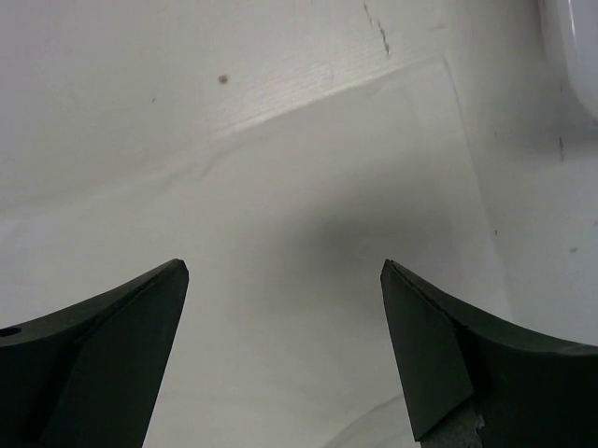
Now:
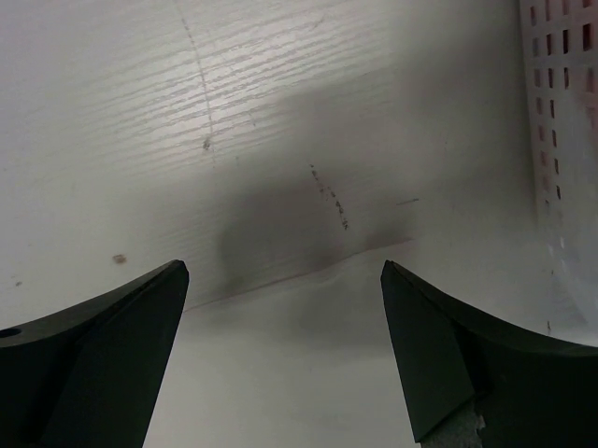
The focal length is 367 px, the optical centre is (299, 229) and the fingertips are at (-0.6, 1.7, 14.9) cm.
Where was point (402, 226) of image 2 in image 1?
[431, 51]
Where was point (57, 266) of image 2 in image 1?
[181, 86]
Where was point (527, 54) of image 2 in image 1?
out of view
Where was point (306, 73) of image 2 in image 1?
out of view
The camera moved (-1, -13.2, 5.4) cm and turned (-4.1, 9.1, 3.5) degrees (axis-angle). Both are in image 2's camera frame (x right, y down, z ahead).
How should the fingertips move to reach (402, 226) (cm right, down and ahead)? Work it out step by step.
Same point in image 1: (431, 51)
Lens distortion: small
Without the rotation = (431, 51) rotated by (4.1, -9.1, -3.5) degrees = (360, 20)
Parallax in y = 20 - 226 = -206 px
Pixels from centre = 20 - 229 = -209 px
Depth = (focal length · move down - pixels from centre · move ahead) / parallax = (367 · (-13.2) - (-209) · 5.4) / (-206) = (-4844.4 - (-1128.6)) / (-206) = -3715.8 / (-206) = 18.0 cm
Right of the camera = (x - centre x) · depth / focal length = (402 - 299) · 18.0 / 367 = 5.1 cm
Down from the camera = (y - centre y) · depth / focal length = (226 - 229) · 18.0 / 367 = -0.1 cm
From the fingertips = (right, down, depth) - fingertips = (5.1, -0.1, 18.0) - (-0.6, 1.7, 14.9) = (5.7, -1.8, 3.1) cm
Would closing now pinch that exact spot? no
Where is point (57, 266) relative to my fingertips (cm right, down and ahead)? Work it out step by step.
Same point in image 1: (181, 86)
Lens distortion: small
Without the rotation = (181, 86) rotated by (4.1, -9.1, -3.5) degrees = (97, 53)
Parallax in y = 53 - 266 = -213 px
Pixels from centre = 53 - 229 = -176 px
Depth = (focal length · move down - pixels from centre · move ahead) / parallax = (367 · (-13.2) - (-176) · 5.4) / (-213) = (-4844.4 - (-950.4)) / (-213) = -3894 / (-213) = 18.3 cm
Right of the camera = (x - centre x) · depth / focal length = (57 - 299) · 18.3 / 367 = -12.1 cm
Down from the camera = (y - centre y) · depth / focal length = (266 - 229) · 18.3 / 367 = 1.8 cm
From the fingertips = (right, down, depth) - fingertips = (-12.1, 1.8, 18.3) - (-0.6, 1.7, 14.9) = (-11.5, 0.1, 3.4) cm
Would closing now pinch that exact spot? no
